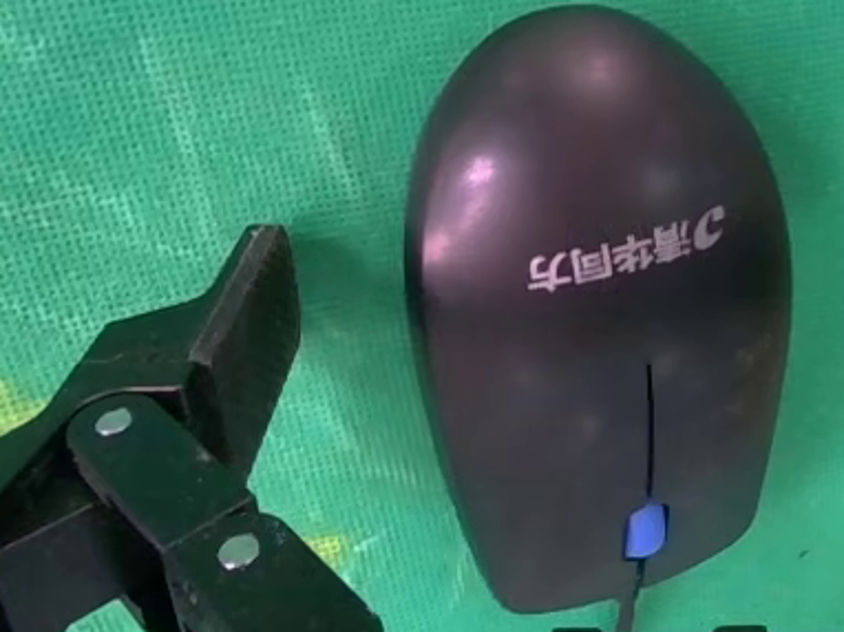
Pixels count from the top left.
Q1. How wide does the hand have to open to take the black mouse? Roughly is fine.
A1. Somewhere near 0.06 m.

Q2. Please estimate the real-world length of the black mouse, taking its longest visible dimension. Roughly is fine.
A2. 0.09 m.

